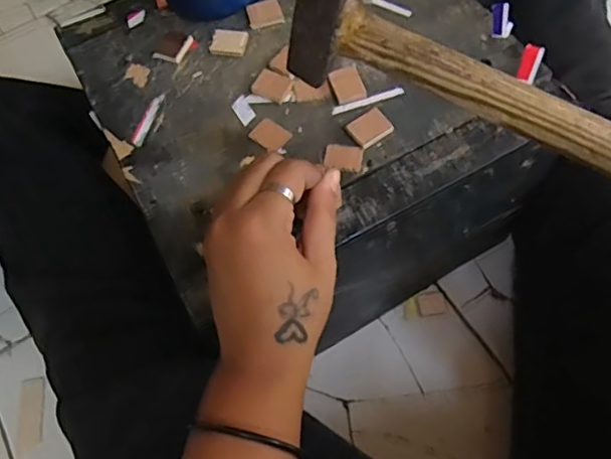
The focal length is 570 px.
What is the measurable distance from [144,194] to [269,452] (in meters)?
0.184

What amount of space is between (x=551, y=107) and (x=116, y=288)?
0.353 meters

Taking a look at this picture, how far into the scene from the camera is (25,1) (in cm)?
75.0

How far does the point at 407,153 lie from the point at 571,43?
26.9 centimetres

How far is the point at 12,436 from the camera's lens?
506 mm

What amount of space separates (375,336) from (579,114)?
35.5cm

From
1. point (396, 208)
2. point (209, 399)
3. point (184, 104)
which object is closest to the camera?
point (209, 399)

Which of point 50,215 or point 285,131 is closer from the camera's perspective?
point 285,131

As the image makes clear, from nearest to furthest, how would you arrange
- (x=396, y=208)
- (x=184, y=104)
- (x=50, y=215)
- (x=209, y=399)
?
1. (x=209, y=399)
2. (x=396, y=208)
3. (x=184, y=104)
4. (x=50, y=215)

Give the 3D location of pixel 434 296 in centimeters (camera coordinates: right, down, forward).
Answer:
(12.0, 6.2, 52.9)

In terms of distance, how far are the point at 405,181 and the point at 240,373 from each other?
0.157 meters

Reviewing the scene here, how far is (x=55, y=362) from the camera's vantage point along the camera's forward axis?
426 millimetres

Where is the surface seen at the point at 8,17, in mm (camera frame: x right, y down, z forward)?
(-387, -275, 740)

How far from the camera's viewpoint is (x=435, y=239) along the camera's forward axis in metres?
0.434

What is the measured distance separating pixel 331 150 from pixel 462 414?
0.881 feet

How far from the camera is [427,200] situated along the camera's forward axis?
0.353 m

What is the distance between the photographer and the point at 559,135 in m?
0.197

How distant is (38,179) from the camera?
51.6 cm

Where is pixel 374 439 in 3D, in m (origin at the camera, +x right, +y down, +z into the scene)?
(0.058, 0.176, 0.477)

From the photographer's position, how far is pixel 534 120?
19.7cm

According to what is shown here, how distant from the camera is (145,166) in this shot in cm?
37.3

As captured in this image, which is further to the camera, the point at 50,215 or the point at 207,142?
the point at 50,215
